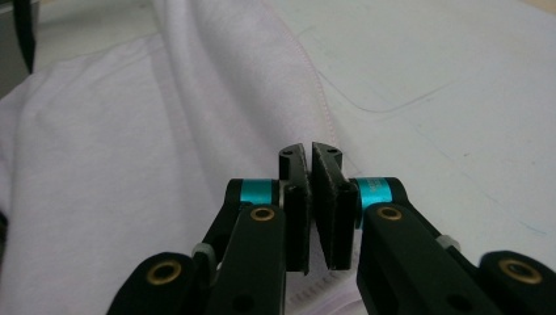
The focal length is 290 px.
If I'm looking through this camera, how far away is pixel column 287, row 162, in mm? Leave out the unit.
103
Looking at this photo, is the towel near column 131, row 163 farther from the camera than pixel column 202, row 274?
Yes.
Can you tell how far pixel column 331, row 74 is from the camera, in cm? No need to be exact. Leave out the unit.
26
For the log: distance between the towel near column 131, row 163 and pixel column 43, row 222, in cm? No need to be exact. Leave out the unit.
7
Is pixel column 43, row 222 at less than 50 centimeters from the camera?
Yes.
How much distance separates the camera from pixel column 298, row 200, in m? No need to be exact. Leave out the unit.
0.08
